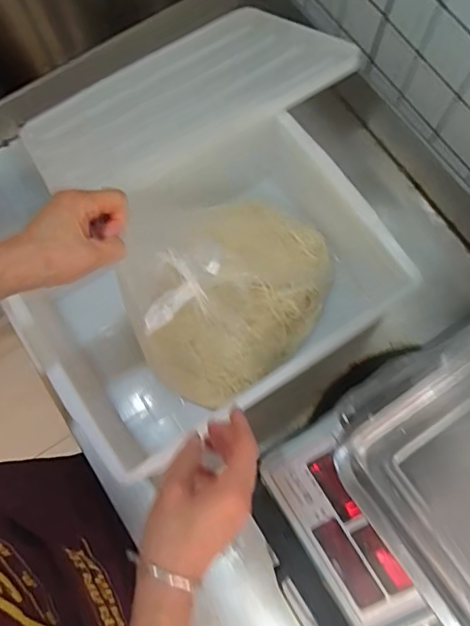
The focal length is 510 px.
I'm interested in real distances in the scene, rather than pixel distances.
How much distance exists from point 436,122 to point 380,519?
728 millimetres

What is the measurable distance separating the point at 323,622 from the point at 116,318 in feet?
1.472

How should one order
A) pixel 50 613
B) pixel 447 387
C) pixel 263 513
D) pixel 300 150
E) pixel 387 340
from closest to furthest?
pixel 50 613 < pixel 447 387 < pixel 263 513 < pixel 300 150 < pixel 387 340

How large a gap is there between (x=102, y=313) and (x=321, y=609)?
0.453 metres

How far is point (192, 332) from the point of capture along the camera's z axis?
612mm

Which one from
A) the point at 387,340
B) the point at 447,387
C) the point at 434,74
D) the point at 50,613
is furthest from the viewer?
the point at 434,74

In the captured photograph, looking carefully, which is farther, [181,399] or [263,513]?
[181,399]

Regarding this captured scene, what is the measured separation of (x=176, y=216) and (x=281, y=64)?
0.861 ft

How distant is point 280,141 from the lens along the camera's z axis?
0.615 metres

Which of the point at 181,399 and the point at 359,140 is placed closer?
the point at 181,399

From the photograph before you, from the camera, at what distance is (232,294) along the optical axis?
23.43 inches

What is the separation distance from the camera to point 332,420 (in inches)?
20.05

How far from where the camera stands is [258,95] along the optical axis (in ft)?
2.146

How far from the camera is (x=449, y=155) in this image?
2.964 ft

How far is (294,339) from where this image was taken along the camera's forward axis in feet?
2.183

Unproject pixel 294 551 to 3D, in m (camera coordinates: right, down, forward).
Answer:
(0.065, 0.262, 0.556)

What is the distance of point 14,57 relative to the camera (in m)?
0.947

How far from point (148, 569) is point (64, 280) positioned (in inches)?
9.38

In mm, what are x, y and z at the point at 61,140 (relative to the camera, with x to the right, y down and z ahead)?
(-254, -252, 738)

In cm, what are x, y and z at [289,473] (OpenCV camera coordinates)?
(5.5, 16.0, 50.5)

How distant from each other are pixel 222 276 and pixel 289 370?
0.133 metres

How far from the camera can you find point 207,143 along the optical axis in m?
0.623

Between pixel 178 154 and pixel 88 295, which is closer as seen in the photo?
pixel 178 154
